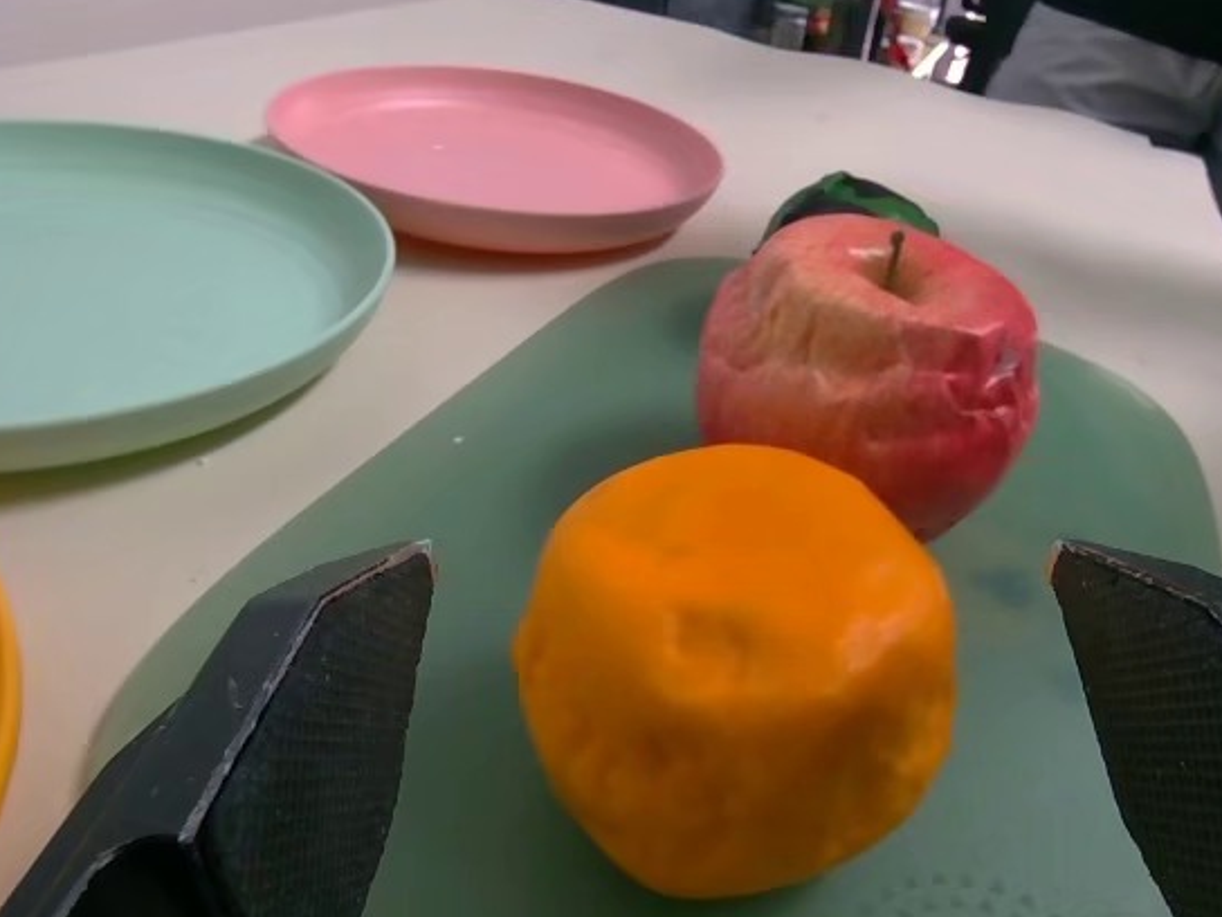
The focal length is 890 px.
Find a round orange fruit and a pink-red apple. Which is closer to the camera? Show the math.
Round orange fruit: at (735, 639), depth ≈ 11.5 cm
Pink-red apple: at (874, 356), depth ≈ 17.5 cm
Depths: 11.5 < 17.5
Closer: round orange fruit
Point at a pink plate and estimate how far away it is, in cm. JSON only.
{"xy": [499, 160], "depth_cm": 39.8}
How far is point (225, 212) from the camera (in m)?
0.31
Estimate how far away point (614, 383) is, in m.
0.27
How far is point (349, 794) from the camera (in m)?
0.07
